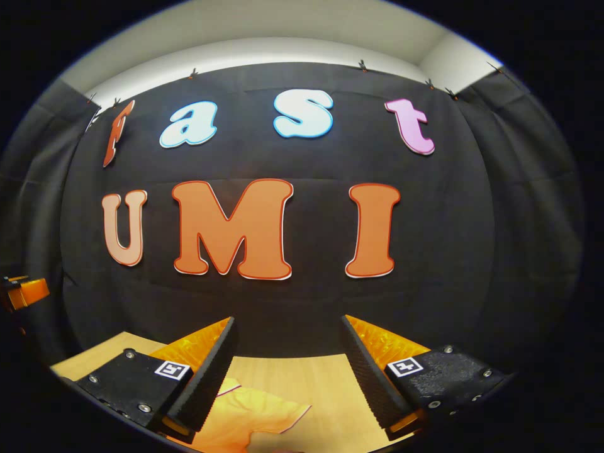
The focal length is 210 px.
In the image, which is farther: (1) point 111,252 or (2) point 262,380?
(1) point 111,252

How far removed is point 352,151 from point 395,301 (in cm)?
53.8

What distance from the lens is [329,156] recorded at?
542 mm

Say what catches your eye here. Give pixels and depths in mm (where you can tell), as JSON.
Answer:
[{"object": "shirt", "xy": [257, 418]}, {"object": "table", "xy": [321, 377], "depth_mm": 434}]

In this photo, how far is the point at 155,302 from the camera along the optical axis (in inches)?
19.98

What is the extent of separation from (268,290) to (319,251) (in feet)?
0.614

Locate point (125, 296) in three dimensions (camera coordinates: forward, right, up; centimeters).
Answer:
(49.6, -64.9, -29.3)

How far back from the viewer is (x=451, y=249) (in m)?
0.574

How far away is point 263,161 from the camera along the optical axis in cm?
53.0

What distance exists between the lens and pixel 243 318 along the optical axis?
20.97 inches

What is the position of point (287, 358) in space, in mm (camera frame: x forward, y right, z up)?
(557, -36, -510)

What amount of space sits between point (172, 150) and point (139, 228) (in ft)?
1.021

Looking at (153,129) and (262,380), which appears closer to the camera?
(262,380)

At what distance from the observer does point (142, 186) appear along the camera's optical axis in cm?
50.5

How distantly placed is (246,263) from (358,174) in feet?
1.365

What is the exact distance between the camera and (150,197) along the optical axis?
50.2 centimetres

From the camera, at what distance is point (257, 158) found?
0.530m
